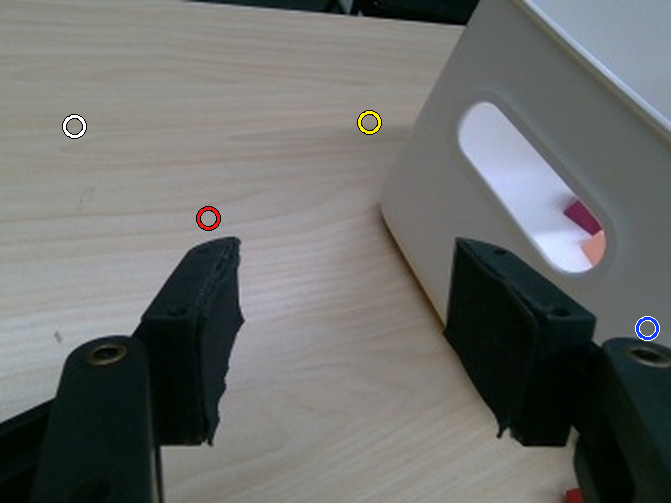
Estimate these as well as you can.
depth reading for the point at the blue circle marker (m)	0.158
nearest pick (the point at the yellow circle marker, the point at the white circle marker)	point at the white circle marker
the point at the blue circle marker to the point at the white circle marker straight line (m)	0.296
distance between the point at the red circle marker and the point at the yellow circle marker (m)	0.168
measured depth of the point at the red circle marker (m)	0.252
